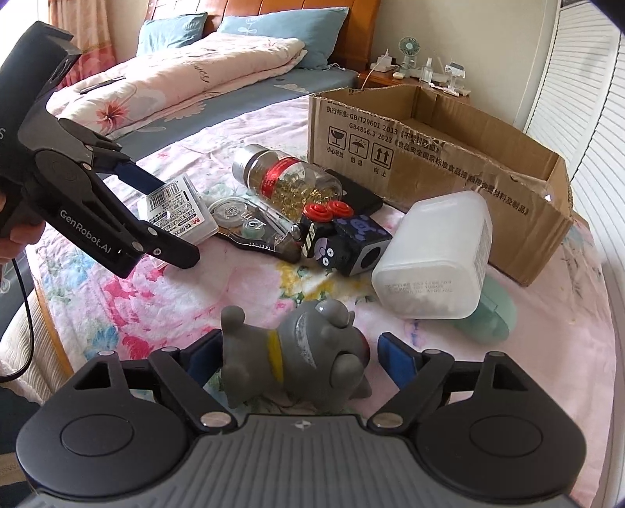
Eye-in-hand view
dist the surface at (515, 275) to the surface at (316, 359) ... 190mm
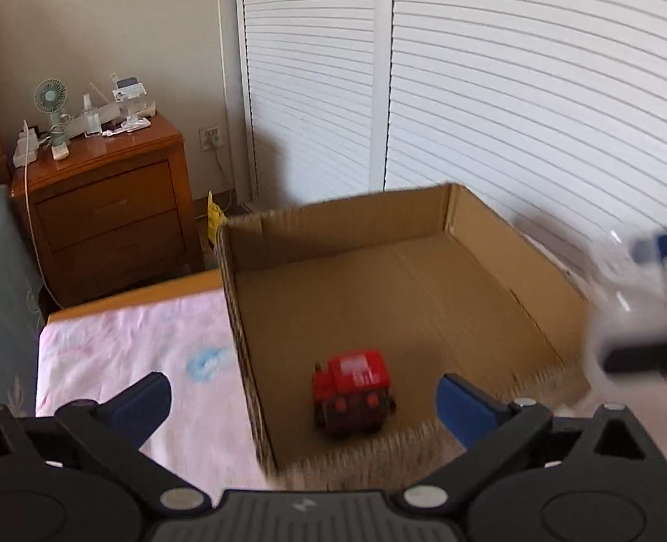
dist the surface at (374, 205) to the surface at (231, 107) ... 1213mm
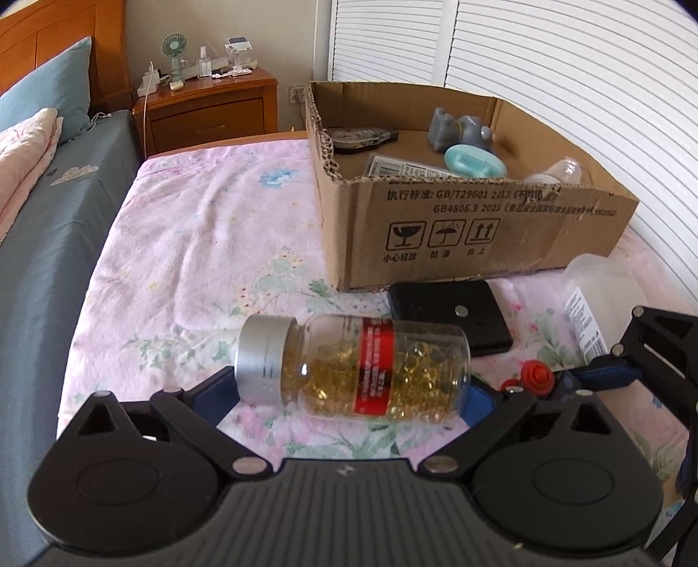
dist the surface at (521, 315) to the surface at (412, 31) ... 902mm
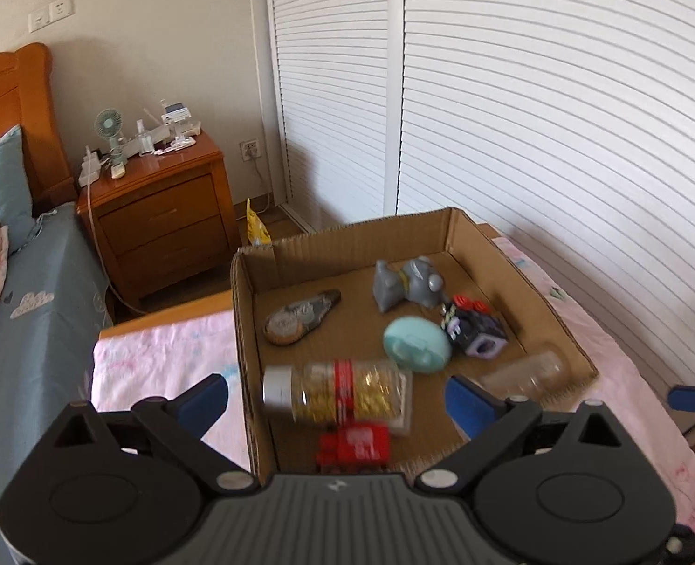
dist the surface at (537, 272) to the surface at (134, 153) ... 1221mm
